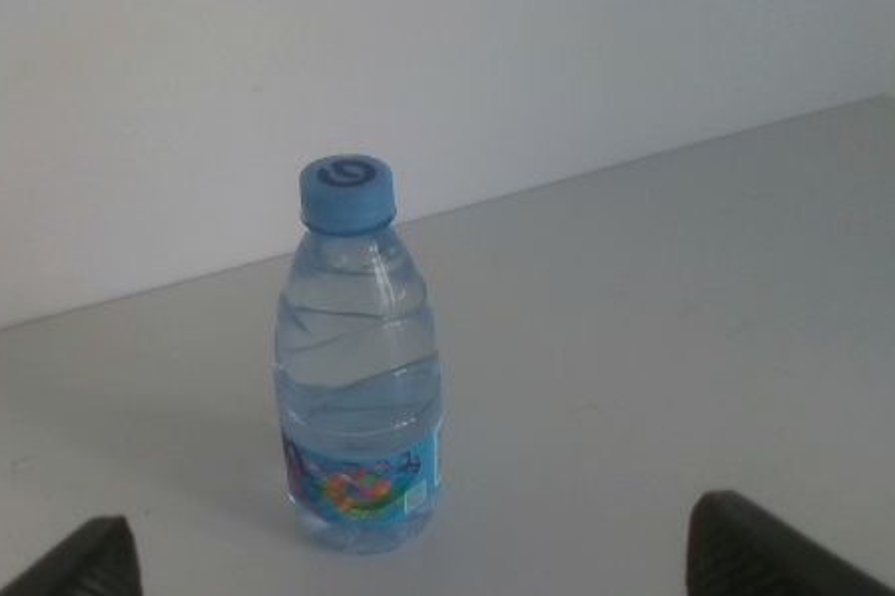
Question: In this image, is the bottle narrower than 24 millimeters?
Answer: no

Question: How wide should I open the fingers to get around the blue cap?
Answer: 30 millimeters

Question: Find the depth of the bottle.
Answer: 346 millimeters

